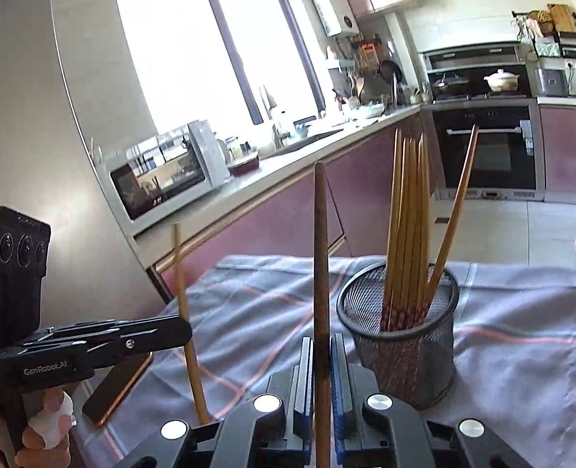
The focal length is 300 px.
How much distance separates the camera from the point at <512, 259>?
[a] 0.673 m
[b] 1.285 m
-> b
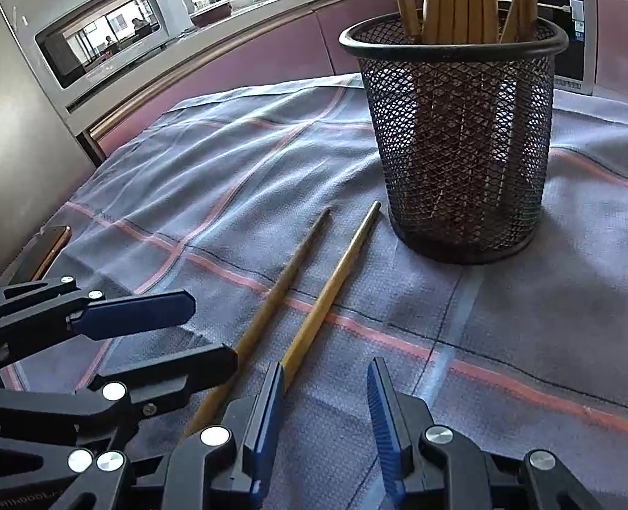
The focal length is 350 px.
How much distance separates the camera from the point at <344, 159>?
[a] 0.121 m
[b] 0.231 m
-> b
